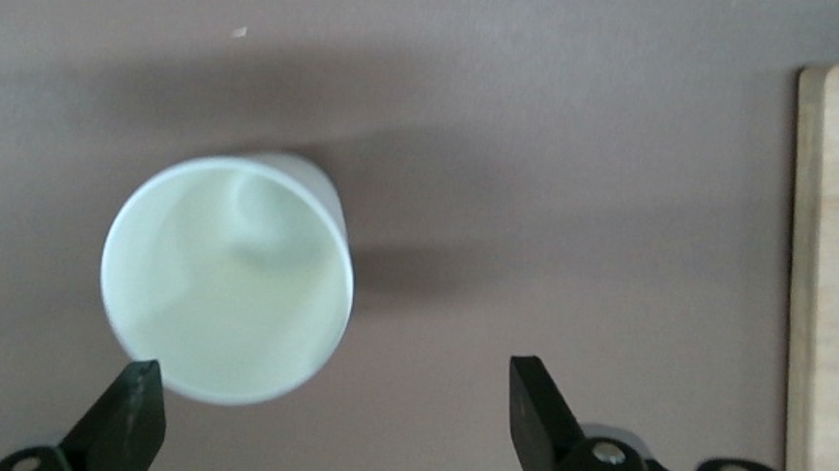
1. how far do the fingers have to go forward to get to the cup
7 centimetres
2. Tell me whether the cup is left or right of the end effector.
Left
